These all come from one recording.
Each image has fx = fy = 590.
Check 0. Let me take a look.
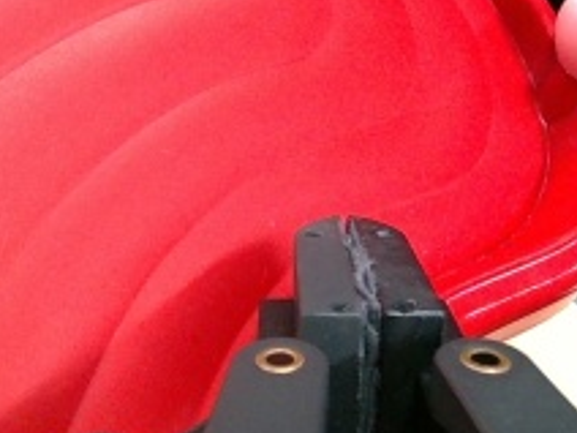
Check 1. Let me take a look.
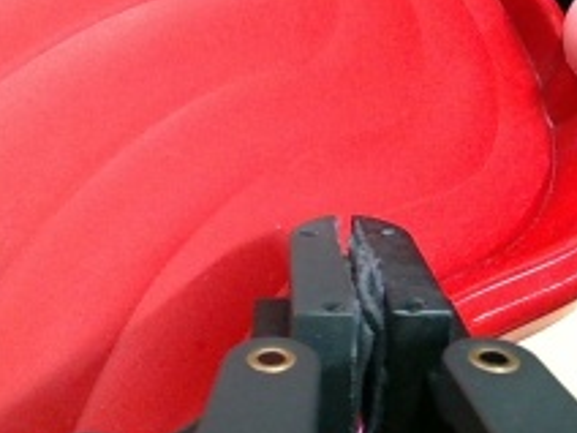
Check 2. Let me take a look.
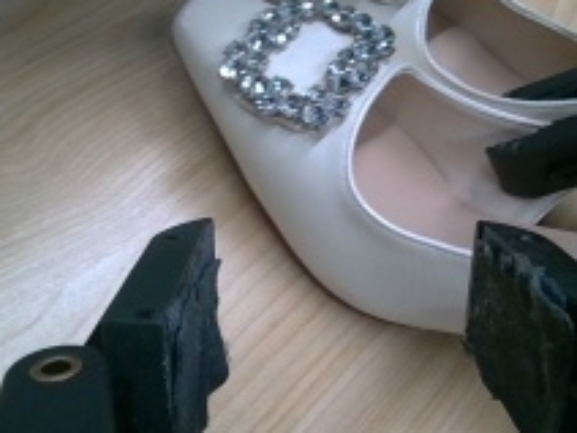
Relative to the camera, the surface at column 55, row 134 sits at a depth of 18.8 cm.
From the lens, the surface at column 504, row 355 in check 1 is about 7.4 cm away.
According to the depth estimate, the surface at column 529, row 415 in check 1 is 6.3 cm from the camera.
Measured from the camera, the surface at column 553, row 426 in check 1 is 6.1 cm away.
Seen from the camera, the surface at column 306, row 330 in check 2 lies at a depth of 19.2 cm.
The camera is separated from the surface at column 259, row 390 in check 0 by 6.9 cm.
